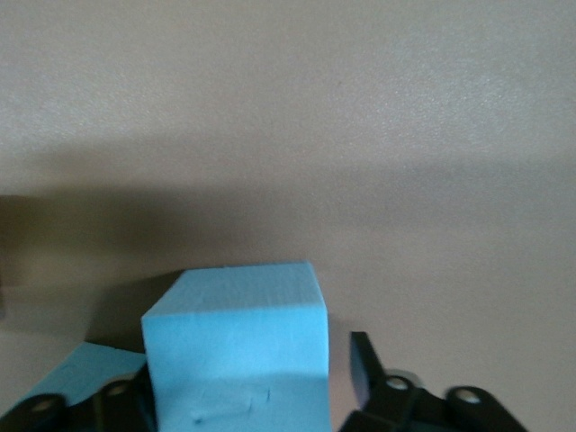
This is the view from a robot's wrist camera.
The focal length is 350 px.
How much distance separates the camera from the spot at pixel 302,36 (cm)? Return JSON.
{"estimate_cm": 15.3}
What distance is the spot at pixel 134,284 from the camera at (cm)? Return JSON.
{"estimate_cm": 16.8}
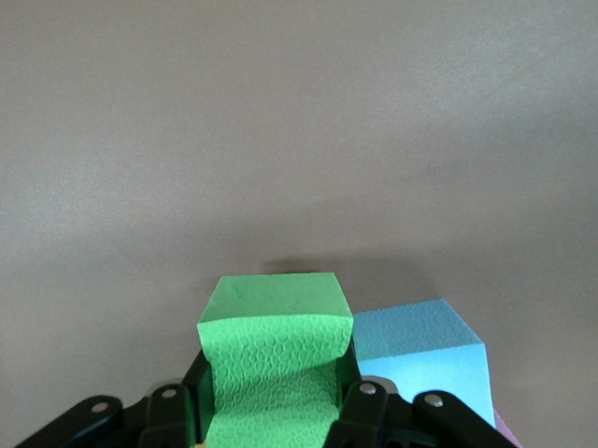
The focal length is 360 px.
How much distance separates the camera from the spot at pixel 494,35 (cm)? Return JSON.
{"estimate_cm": 19.8}
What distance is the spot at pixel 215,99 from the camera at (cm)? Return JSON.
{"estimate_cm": 21.2}
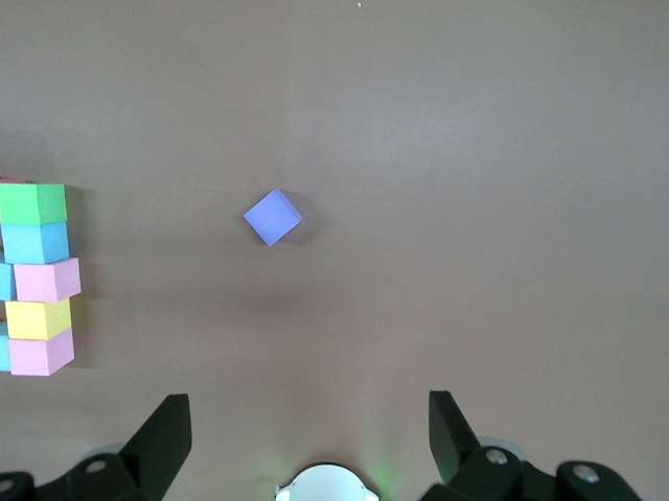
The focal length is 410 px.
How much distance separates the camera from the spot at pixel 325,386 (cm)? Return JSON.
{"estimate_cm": 71.1}
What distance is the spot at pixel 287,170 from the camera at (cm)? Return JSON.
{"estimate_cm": 63.9}
